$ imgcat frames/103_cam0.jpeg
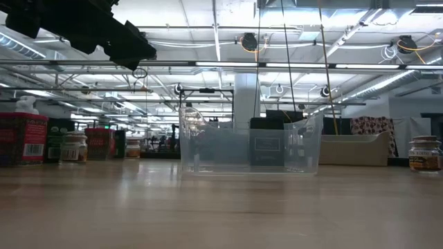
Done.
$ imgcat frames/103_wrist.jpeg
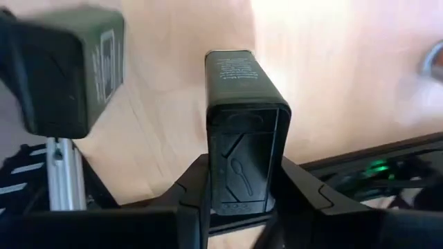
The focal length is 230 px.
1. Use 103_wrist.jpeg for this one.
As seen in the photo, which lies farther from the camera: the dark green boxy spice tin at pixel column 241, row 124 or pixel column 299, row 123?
Pixel column 299, row 123
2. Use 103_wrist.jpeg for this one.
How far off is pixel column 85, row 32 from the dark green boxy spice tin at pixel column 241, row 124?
0.091 metres
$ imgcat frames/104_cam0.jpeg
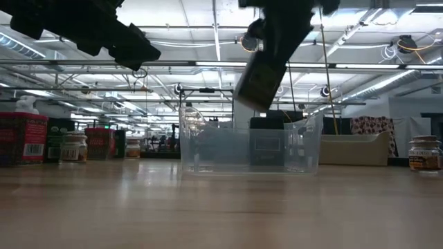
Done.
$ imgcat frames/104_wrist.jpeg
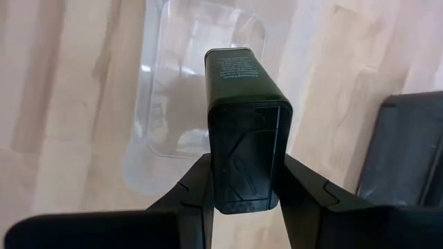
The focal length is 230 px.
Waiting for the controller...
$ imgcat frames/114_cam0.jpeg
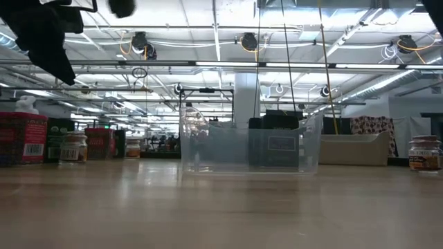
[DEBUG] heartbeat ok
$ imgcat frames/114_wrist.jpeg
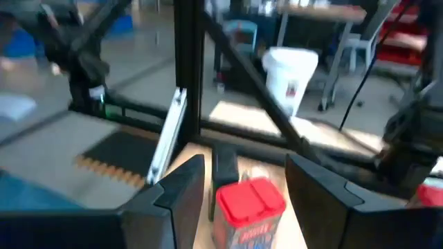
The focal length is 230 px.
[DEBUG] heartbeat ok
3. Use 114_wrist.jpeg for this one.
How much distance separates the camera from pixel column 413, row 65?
3.443 metres
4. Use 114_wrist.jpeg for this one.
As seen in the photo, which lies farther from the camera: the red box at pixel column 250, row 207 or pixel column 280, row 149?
Pixel column 280, row 149
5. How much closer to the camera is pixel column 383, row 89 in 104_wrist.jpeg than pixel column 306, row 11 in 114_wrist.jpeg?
1.765 metres
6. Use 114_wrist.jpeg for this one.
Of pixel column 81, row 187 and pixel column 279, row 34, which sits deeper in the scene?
Pixel column 279, row 34
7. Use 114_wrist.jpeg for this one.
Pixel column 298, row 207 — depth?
0.089 metres
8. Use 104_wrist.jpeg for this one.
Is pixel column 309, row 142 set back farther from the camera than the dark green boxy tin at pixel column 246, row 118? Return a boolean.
True
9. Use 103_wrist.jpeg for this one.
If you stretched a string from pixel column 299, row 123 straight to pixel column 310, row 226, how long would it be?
0.193 metres
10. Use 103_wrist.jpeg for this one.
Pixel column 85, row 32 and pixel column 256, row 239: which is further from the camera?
Pixel column 256, row 239
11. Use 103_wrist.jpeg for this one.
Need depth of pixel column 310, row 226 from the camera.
0.061 metres
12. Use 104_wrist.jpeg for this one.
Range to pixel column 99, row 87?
0.235 metres
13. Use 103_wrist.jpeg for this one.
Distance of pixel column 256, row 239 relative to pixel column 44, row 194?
0.308 metres
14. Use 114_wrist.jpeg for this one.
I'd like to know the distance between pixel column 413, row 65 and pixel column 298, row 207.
4.562 metres
